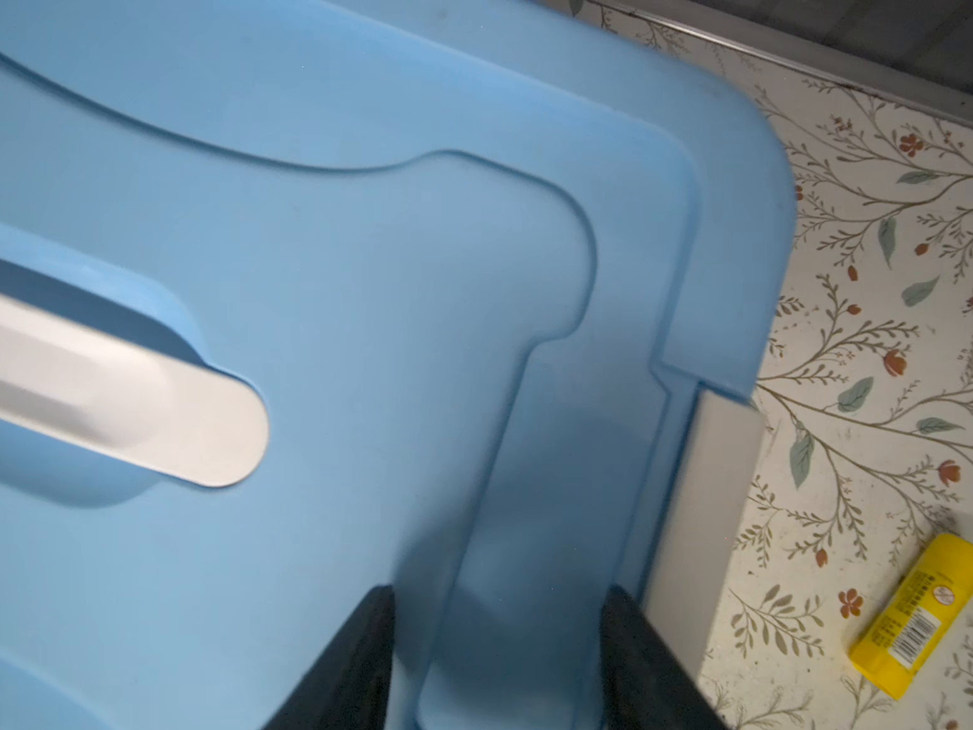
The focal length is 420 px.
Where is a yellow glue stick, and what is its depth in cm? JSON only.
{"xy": [897, 644], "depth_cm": 24.7}
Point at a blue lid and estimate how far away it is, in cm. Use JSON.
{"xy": [448, 216], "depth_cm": 10.4}
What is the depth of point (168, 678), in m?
0.094
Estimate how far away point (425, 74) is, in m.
0.107
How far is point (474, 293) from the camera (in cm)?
10.2
